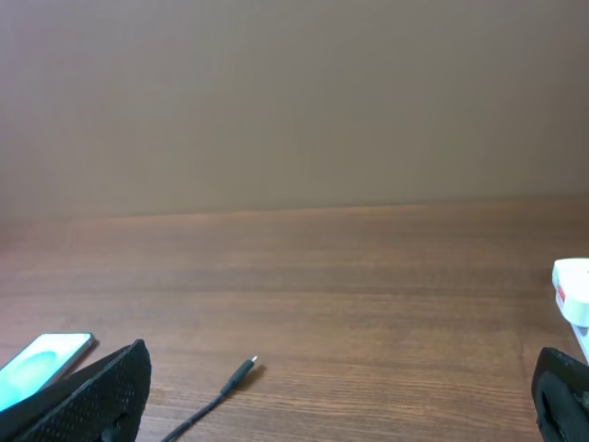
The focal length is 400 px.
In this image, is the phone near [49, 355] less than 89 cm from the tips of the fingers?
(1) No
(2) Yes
(2)

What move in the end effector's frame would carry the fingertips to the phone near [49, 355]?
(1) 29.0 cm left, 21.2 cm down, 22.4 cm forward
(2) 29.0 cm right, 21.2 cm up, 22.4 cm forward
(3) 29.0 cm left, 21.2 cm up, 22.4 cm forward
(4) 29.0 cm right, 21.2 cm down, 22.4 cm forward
(1)

